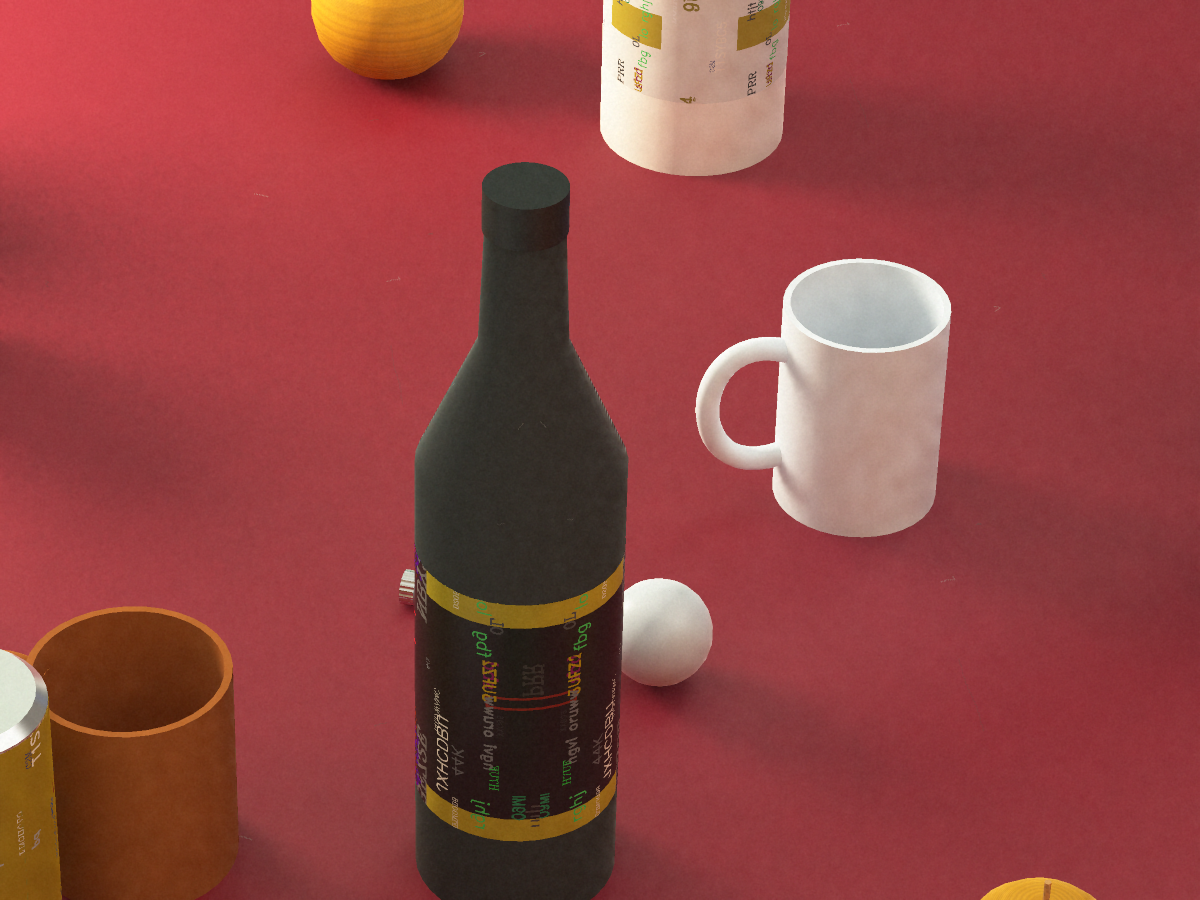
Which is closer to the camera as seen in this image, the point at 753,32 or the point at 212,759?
the point at 212,759

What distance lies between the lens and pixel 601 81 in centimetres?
203.5

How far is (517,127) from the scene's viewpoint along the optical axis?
6.710 ft

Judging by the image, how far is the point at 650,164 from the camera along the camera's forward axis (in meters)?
2.016

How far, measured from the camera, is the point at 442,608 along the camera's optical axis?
1.516m

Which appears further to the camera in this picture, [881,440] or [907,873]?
[881,440]

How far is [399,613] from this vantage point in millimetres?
1738

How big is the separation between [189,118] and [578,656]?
0.603m

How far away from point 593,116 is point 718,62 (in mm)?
98

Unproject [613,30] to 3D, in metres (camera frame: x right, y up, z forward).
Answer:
(0.006, 0.197, 1.994)

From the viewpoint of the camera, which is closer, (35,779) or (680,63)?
(35,779)

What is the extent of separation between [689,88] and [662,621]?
0.390m

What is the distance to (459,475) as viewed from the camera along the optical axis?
4.865 ft

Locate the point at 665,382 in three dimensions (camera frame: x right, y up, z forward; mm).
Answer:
(29, 30, 1875)

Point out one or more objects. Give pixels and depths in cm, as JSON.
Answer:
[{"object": "ball", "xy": [664, 632], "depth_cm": 167.6}]

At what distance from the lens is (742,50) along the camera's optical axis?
197.9cm

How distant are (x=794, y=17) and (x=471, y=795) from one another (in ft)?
2.262

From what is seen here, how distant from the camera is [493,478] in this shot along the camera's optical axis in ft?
4.846
